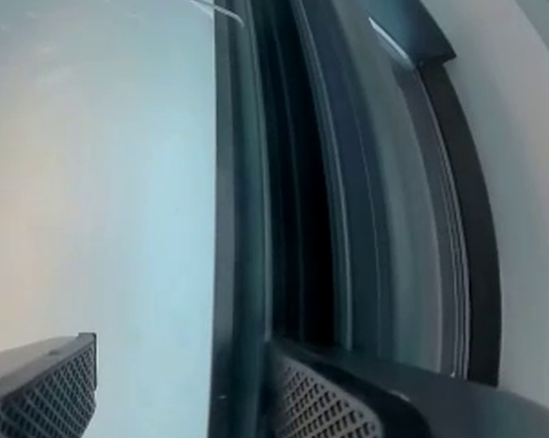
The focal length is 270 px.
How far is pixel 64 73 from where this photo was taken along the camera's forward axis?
122mm

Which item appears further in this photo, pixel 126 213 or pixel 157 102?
pixel 157 102

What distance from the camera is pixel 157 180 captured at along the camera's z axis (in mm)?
155

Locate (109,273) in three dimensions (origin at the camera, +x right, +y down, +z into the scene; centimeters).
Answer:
(-8.5, 3.1, 12.6)

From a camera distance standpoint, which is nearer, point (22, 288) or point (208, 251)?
point (22, 288)

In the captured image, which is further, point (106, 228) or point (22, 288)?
point (106, 228)

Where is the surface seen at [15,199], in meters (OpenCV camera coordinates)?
(-0.128, -0.009, 0.096)

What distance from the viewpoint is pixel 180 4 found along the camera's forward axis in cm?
19.8

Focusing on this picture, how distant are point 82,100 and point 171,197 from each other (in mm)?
84

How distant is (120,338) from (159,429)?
0.204 ft

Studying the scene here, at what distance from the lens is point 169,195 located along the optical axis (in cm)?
16.0

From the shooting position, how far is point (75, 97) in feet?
0.41

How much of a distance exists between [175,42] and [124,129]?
9.7 centimetres

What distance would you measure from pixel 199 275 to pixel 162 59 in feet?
0.53

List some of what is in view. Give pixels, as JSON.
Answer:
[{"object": "bar", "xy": [240, 195]}]

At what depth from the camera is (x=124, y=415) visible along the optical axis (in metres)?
0.12

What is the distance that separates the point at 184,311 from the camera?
153mm

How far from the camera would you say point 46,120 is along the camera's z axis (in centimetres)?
11.2
